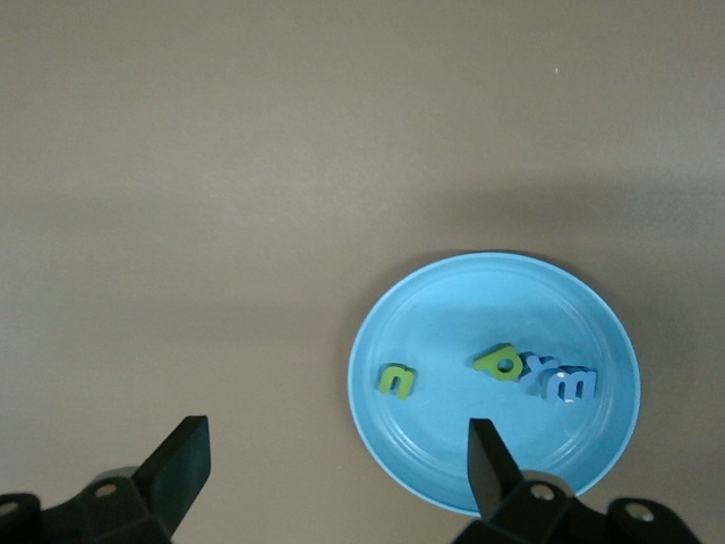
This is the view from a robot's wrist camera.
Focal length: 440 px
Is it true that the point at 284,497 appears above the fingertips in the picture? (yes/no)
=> No.
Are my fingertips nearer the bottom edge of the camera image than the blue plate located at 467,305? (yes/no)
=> Yes.
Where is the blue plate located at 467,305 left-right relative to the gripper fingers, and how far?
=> My estimate is 8.4 cm right.
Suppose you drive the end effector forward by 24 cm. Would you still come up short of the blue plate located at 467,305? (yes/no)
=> No.
